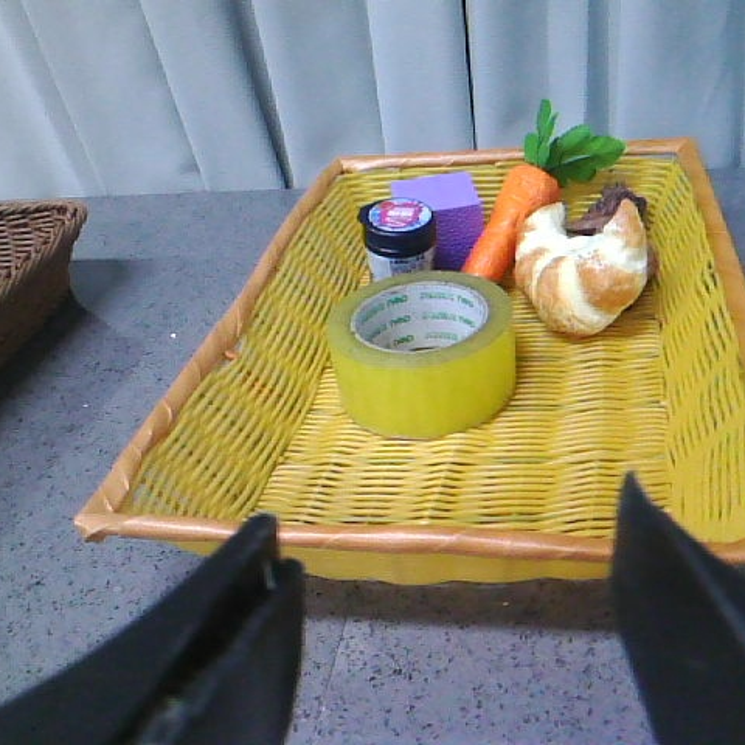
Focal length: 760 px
**If the dark-lidded jar near <401, 225> were moved halfway toward the croissant near <581, 280>, would it then be left of the croissant near <581, 280> in the camera's view?**
Yes

**Rotating the image by a half turn, which half holds the yellow basket near <666, 396>, right or left?**
Left

**If a divider were set up midway between the tape near <457, 360> and the croissant near <581, 280>, which compartment would the tape near <457, 360> end up in, from the camera's view: right or left?**
Left

